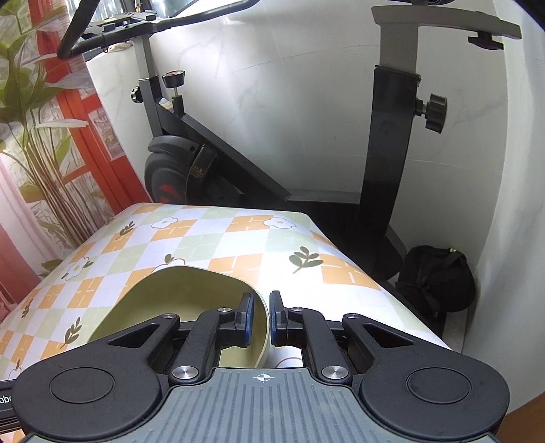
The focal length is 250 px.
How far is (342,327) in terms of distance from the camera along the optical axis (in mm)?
87

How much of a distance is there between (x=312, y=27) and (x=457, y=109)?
1.337ft

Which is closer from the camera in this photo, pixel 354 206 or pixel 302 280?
pixel 302 280

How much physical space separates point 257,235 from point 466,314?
0.657 metres

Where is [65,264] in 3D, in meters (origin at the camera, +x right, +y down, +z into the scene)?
(-0.379, 0.051, 0.387)

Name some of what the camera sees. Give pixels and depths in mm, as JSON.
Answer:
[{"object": "pale green bowl", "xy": [191, 290], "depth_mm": 196}]

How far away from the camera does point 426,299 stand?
536 mm

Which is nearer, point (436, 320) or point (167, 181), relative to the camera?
point (436, 320)

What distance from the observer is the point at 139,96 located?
1.871ft

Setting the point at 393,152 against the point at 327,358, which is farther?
the point at 393,152

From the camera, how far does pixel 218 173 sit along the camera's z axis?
58.3cm

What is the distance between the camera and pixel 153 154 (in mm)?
695

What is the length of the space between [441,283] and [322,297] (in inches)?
21.08

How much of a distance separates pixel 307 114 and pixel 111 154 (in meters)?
0.543

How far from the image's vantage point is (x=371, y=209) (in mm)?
390

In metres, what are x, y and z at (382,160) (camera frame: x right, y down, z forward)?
(0.176, -0.111, 0.326)

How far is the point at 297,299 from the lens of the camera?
18.9cm

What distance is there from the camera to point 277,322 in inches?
3.89
